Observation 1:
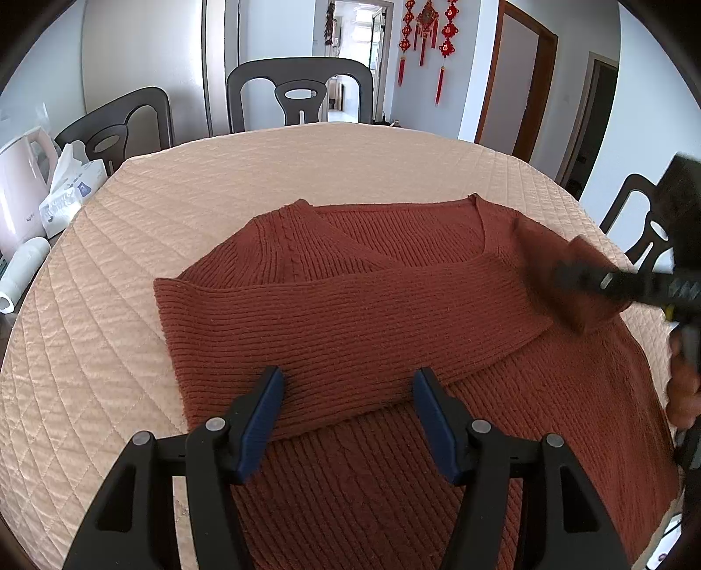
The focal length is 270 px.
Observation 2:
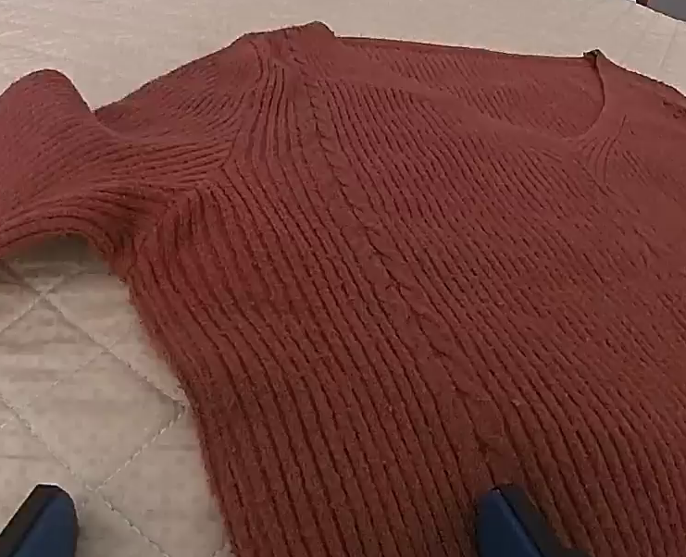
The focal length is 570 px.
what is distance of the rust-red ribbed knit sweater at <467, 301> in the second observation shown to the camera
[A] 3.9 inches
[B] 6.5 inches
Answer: B
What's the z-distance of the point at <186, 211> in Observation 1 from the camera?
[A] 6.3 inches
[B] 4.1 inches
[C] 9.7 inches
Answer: C
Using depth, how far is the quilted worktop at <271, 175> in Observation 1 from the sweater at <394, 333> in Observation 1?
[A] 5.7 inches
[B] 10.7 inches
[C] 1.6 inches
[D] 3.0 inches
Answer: B
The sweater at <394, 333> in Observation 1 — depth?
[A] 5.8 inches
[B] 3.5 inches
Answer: A
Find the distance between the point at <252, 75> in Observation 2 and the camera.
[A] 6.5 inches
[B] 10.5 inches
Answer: B
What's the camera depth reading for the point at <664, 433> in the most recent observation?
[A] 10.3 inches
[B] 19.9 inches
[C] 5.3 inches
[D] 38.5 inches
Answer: C
